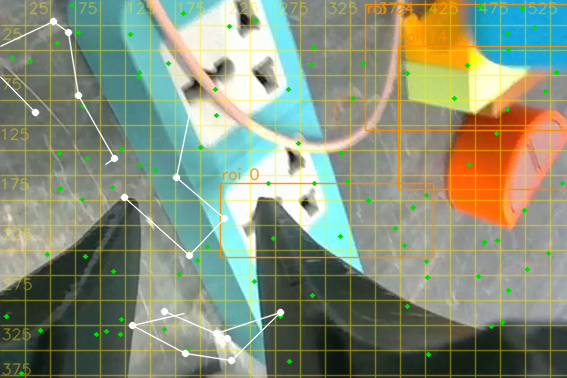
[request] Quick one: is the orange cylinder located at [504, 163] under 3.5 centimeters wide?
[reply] no
